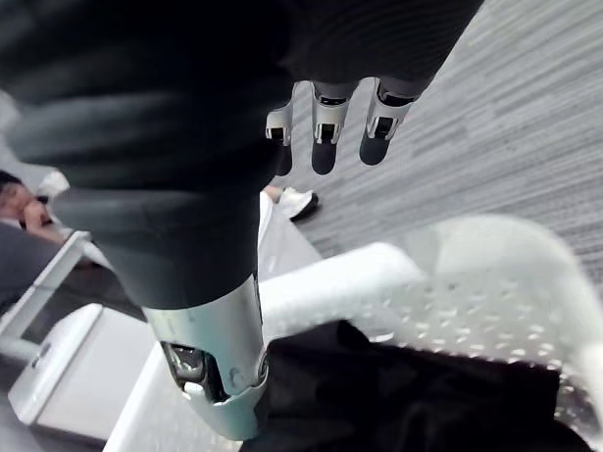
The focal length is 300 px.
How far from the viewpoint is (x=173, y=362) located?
0.070 m

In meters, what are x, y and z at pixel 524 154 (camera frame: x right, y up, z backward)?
(0.483, 0.155, -0.666)

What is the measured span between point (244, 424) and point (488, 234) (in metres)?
0.151

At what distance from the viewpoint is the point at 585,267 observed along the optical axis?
470mm

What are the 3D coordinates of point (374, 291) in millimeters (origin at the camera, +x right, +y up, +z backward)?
(46, -41, -187)

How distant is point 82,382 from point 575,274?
49.1cm

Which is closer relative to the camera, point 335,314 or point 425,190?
point 335,314

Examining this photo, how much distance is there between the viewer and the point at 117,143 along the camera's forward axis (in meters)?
0.046

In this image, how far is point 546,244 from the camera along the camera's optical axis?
14.9 centimetres

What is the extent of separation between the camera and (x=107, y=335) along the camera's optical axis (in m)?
0.396

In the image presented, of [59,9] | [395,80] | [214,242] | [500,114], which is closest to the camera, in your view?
[59,9]

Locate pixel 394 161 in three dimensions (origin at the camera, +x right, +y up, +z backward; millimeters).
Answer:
(296, 206, -964)

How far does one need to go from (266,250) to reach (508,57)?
0.875 m

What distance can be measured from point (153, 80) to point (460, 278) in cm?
17.4

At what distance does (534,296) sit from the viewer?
0.157 m

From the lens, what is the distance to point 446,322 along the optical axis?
180 millimetres

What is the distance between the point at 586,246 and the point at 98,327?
0.750 metres

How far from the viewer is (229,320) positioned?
0.222 ft

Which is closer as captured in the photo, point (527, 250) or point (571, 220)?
point (527, 250)

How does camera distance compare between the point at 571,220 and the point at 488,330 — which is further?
the point at 571,220

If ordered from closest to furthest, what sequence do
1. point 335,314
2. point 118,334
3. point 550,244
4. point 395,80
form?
point 395,80 → point 550,244 → point 335,314 → point 118,334

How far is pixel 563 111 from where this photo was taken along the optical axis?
0.659 meters

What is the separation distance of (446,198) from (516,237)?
0.636 metres
